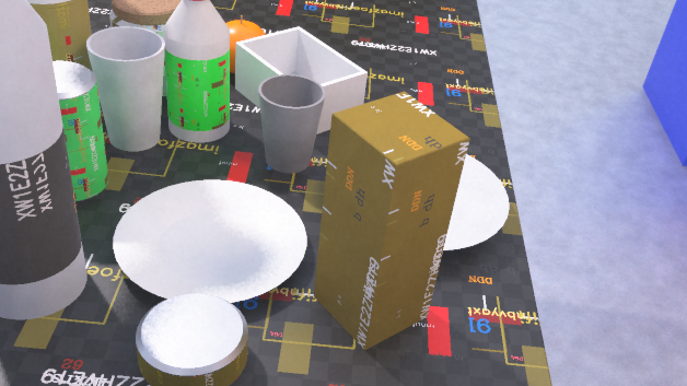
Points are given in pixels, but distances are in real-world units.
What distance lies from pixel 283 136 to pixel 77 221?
0.778ft

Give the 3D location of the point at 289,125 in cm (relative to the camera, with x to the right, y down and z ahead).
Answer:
(-5.5, -6.9, 77.7)

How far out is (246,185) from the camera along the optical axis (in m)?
0.77

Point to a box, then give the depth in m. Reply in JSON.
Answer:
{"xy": [385, 214], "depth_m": 0.548}

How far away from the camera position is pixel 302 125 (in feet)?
2.56

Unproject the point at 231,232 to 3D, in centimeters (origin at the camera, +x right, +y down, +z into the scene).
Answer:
(-10.7, 3.8, 73.2)

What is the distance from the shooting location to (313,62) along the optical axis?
3.144 feet

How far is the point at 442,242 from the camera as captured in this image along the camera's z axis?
2.017ft

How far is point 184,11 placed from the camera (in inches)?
30.66

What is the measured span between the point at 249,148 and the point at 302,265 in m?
0.20

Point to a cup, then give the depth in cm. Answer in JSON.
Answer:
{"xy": [129, 83], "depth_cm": 76.8}

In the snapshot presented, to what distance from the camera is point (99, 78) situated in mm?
773

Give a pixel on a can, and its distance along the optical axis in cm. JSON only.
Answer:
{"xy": [191, 346], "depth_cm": 57.8}

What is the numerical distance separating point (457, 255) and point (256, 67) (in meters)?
0.34

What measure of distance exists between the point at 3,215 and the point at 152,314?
0.13m

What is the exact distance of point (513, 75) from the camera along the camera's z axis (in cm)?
275.7

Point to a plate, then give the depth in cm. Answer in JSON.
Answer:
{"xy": [210, 241], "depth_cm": 71.9}

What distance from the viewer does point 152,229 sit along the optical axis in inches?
28.31
